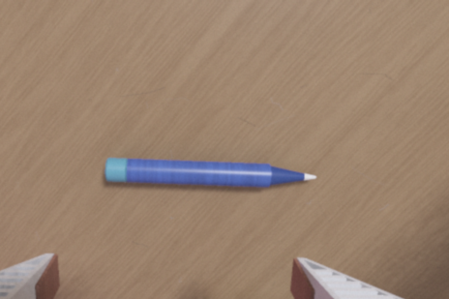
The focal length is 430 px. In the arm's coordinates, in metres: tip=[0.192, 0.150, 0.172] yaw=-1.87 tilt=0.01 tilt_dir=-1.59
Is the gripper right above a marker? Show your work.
Marker: at (199, 172)
Going straight down, the gripper lands at: (175, 181)
Offset right in the picture ≈ 0.015 m
Offset up in the picture ≈ 0.010 m
Picture right, in the arm's axes = (cos(yaw), sin(yaw)) = (cos(-1.87), sin(-1.87)) = (-0.295, -0.956)
Picture up, in the arm's axes = (-sin(yaw), cos(yaw)) = (0.956, -0.295)
Move = offset right × picture right + offset up × picture up = 0.015 × (-0.295, -0.956) + 0.010 × (0.956, -0.295) = (0.005, -0.017) m
Target = tip + move = (0.192, 0.150) + (0.005, -0.017) = (0.197, 0.133) m
Distance to move = √(0.005² + (-0.017)²) = 0.018 m
Lined up (within 0.02 m)? 0.018 < 0.02, so yes
